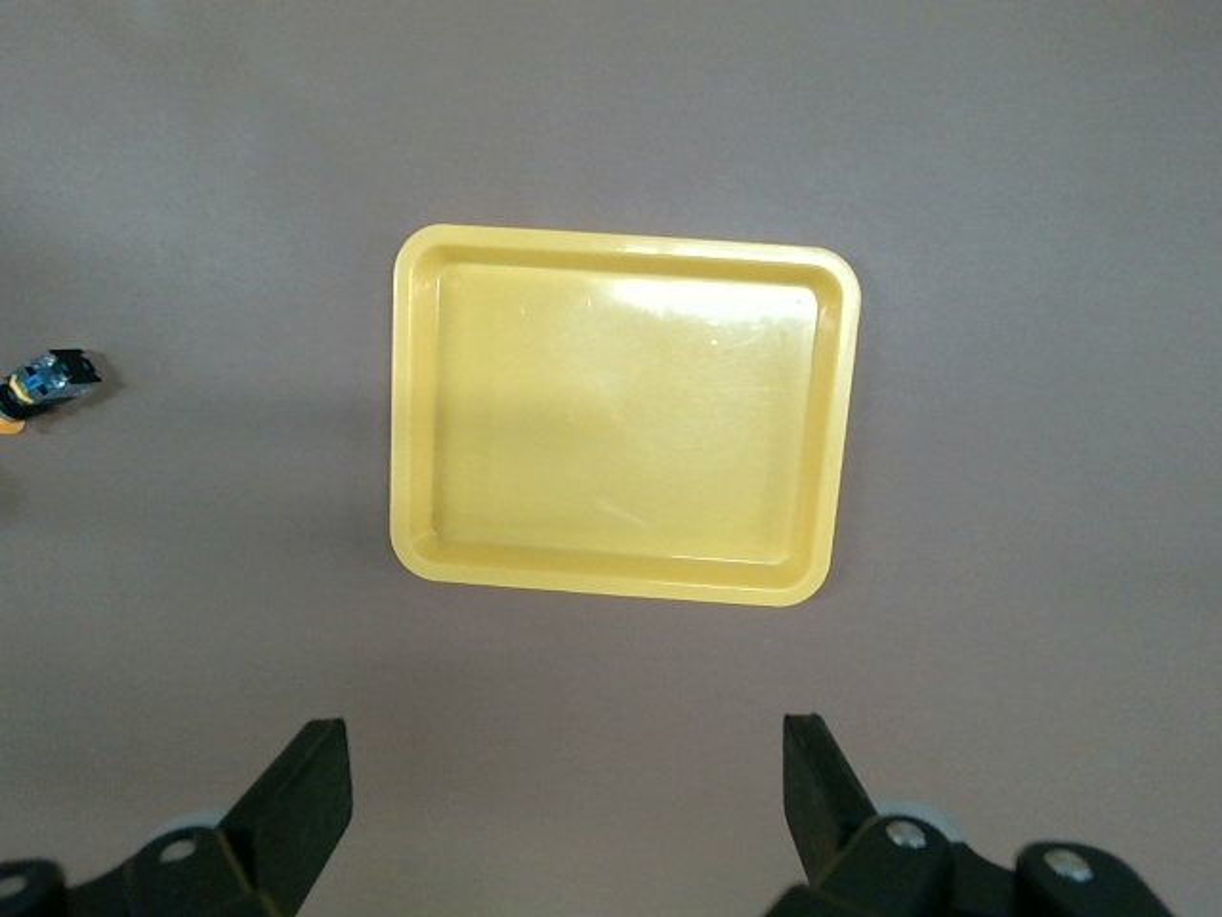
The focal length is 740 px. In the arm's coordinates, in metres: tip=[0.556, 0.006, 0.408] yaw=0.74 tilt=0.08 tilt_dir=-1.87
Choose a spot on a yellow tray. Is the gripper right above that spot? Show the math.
Yellow tray: pixel (623, 411)
Where the gripper would land: (632, 455)
Offset right in the picture ~ -0.007 m
Offset up in the picture ~ 0.034 m
Picture right, in the arm's axes = (cos(yaw), sin(yaw)) = (cos(0.74), sin(0.74)) = (0.738, 0.674)
Picture up, in the arm's axes = (-sin(yaw), cos(yaw)) = (-0.674, 0.738)
Move = offset right * picture right + offset up * picture up = -0.007 * (0.738, 0.674) + 0.034 * (-0.674, 0.738) = (-0.028, 0.020) m
Target = tip + move = (0.556, 0.006) + (-0.028, 0.020) = (0.528, 0.026) m
Distance to move = sqrt((-0.028)**2 + 0.020**2) = 0.034 m
Lined up (within 0.02 m)? 0.034 >= 0.02, so no
